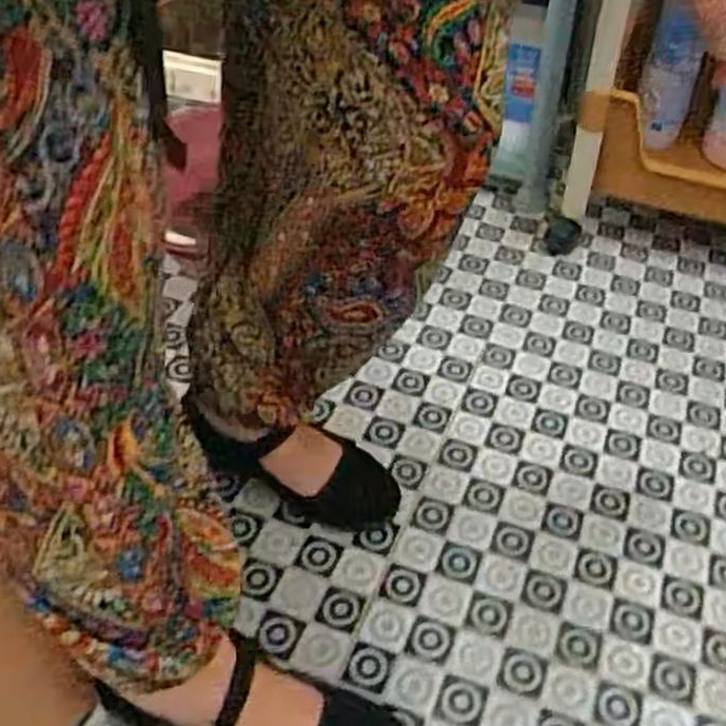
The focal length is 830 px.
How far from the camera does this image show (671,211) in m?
1.100

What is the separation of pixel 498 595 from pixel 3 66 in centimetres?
55.5

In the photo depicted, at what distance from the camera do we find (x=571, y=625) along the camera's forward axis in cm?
68.6

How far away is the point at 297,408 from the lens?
686 mm

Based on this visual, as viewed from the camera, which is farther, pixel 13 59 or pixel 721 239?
pixel 721 239

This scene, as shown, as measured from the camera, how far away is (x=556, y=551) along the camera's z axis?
0.736m

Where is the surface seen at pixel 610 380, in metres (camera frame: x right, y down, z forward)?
(0.269, 0.019, 0.888)

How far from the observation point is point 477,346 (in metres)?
0.923

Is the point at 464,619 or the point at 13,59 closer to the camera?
the point at 13,59

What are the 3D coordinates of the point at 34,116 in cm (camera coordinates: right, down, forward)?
(-12.1, -9.2, 31.6)

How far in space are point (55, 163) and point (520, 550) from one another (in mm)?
543

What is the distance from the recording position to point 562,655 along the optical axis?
67.1cm

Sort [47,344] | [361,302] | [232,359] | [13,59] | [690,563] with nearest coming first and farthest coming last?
[13,59] < [47,344] < [361,302] < [232,359] < [690,563]

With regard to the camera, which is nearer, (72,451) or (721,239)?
(72,451)

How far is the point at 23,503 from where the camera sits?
1.360ft

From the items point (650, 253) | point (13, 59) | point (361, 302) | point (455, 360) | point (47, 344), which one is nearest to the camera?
point (13, 59)

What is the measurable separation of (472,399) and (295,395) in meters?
0.255

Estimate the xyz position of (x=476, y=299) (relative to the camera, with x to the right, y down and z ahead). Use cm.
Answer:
(13.7, -7.6, 98.4)

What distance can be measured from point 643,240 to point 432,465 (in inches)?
18.99

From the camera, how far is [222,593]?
53.7 cm

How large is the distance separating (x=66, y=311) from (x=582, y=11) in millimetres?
823

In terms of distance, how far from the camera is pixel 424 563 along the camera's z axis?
2.386 ft

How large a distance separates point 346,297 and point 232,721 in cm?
28.0
